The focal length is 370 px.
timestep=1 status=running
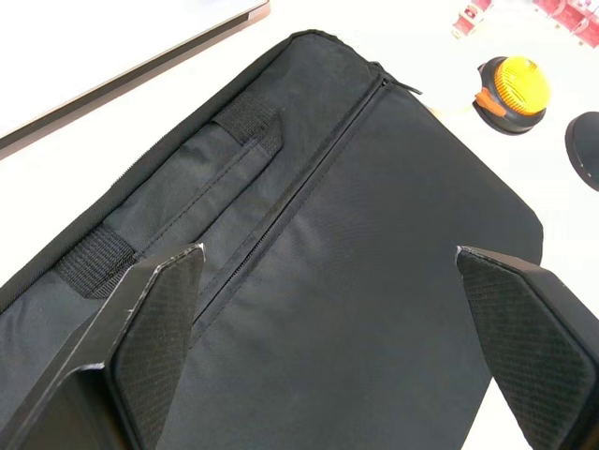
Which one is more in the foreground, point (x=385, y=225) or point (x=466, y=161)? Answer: Between point (x=385, y=225) and point (x=466, y=161), the one more in the foreground is point (x=385, y=225).
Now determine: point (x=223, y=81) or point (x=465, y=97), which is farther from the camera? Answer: Comparing point (x=465, y=97) and point (x=223, y=81), the more distant object is point (x=465, y=97).
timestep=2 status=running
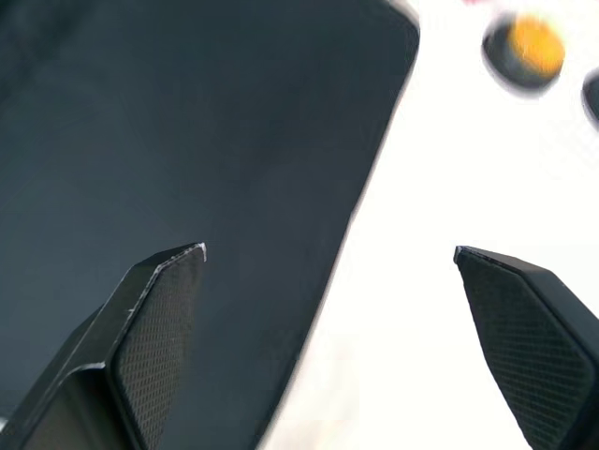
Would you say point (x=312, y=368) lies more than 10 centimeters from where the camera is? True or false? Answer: true
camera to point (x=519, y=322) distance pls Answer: From the lens, point (x=519, y=322) is about 7.5 centimeters away.
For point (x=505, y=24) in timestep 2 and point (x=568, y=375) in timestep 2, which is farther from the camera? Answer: Out of point (x=505, y=24) in timestep 2 and point (x=568, y=375) in timestep 2, the one further from the camera is point (x=505, y=24) in timestep 2.
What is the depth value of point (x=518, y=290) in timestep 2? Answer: In camera coordinates, point (x=518, y=290) in timestep 2 has a depth of 7.6 centimeters.
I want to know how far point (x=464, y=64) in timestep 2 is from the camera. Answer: Point (x=464, y=64) in timestep 2 appears at a camera distance of 36.1 centimeters.
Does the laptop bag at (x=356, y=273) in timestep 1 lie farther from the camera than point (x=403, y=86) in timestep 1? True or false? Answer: false
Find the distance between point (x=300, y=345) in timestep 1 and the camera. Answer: Measured from the camera, point (x=300, y=345) in timestep 1 is 24.0 centimeters away.
